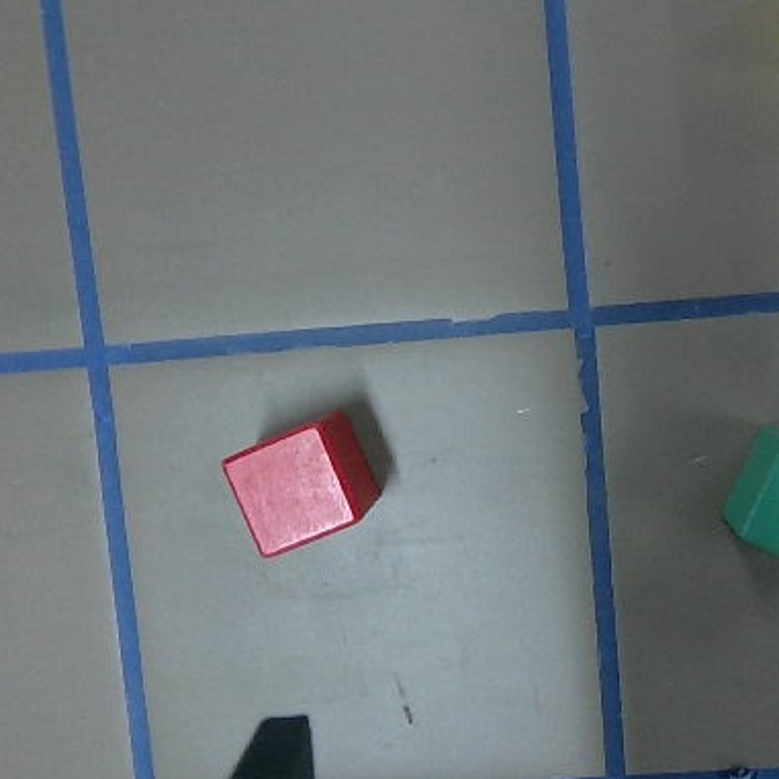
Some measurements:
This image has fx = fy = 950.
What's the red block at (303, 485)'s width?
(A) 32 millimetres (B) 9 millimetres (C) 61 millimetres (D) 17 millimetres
(C)

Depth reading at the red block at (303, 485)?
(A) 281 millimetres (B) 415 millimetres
(B)

